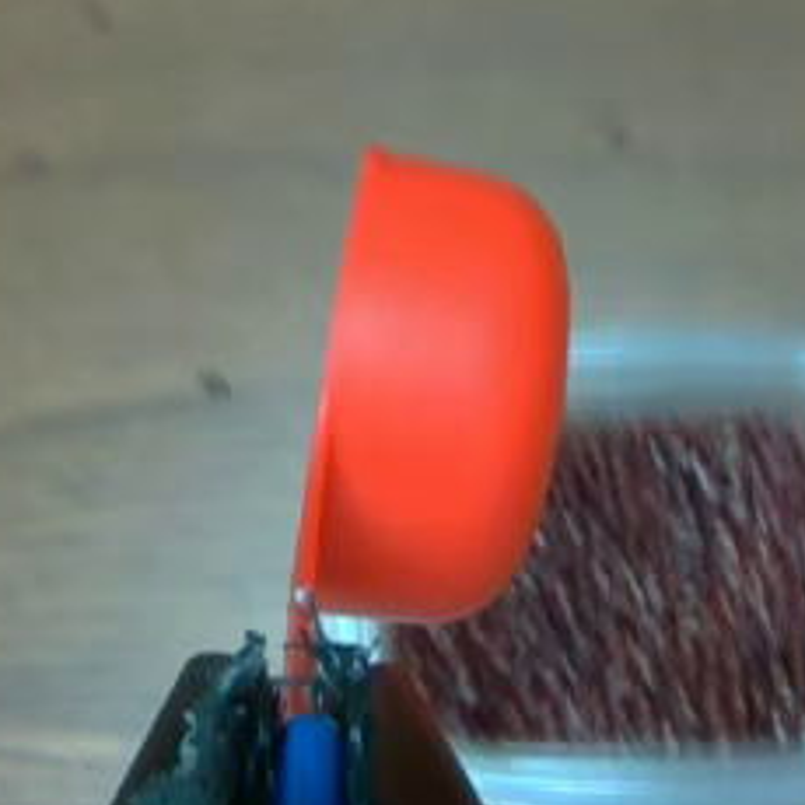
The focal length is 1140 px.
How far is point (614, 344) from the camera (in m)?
0.313
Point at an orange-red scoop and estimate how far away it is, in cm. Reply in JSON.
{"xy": [428, 379], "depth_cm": 12.8}
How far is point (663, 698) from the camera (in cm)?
30.6
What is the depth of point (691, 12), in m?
0.427
